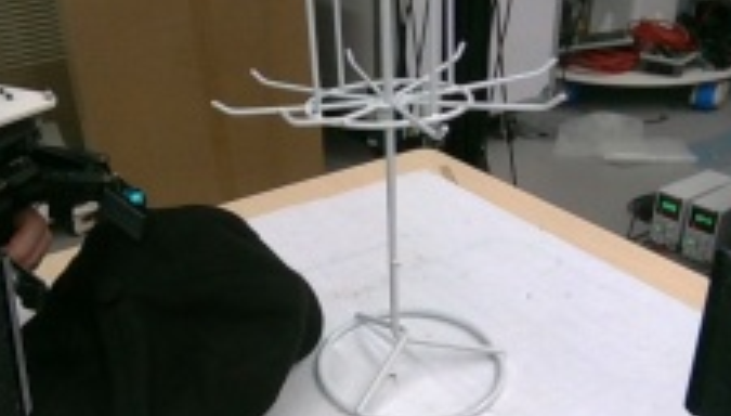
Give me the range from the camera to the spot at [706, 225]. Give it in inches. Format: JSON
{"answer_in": 75.3}
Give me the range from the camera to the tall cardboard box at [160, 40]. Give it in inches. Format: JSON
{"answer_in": 78.9}
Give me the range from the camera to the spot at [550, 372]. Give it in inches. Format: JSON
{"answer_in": 20.4}
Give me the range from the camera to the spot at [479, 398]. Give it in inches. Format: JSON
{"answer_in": 19.4}
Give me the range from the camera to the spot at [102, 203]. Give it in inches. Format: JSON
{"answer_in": 18.7}
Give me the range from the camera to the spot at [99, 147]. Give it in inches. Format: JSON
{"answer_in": 80.5}
